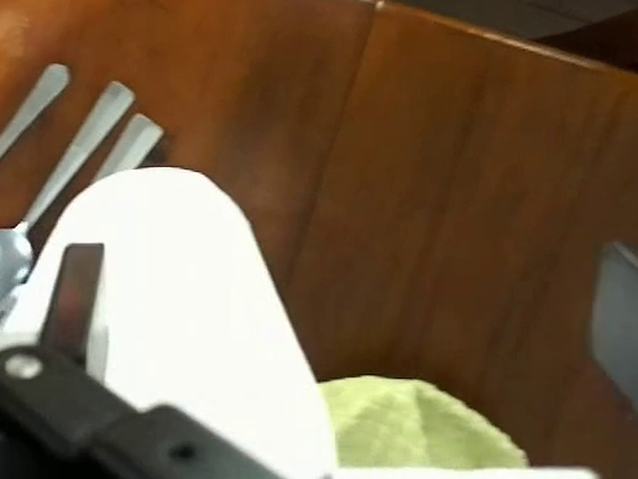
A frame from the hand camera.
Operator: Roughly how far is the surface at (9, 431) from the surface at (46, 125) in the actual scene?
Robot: roughly 41.6 cm
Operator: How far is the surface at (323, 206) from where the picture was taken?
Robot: roughly 52.8 cm
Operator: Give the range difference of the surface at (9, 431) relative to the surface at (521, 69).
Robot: roughly -41.4 cm
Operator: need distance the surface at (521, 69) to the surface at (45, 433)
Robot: roughly 46.0 cm
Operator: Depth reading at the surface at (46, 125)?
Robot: roughly 49.8 cm
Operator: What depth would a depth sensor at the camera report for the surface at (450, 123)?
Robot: roughly 52.5 cm
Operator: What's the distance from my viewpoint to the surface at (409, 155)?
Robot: roughly 52.7 cm
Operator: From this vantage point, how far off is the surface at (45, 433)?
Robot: roughly 10.1 cm
